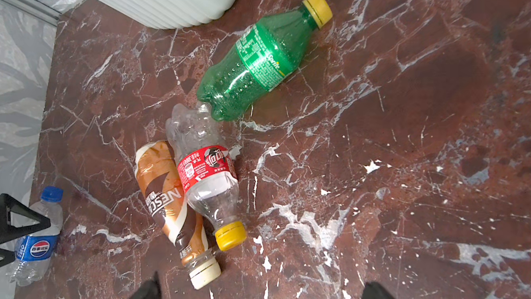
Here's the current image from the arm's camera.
Input: Should a hand pushing the yellow cap @ (316,5) toward the gripper rest on its left side, camera's view?
A. yes
B. no
Output: B
Input: Swiping the yellow cap @ (316,5) toward the gripper: right or left, from the camera's view?
A. left
B. right
Output: A
